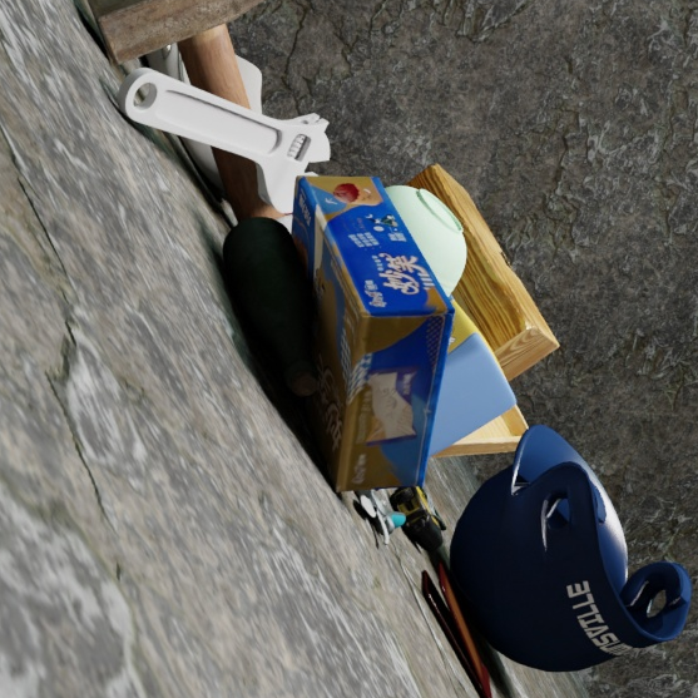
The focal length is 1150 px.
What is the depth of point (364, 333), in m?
0.821
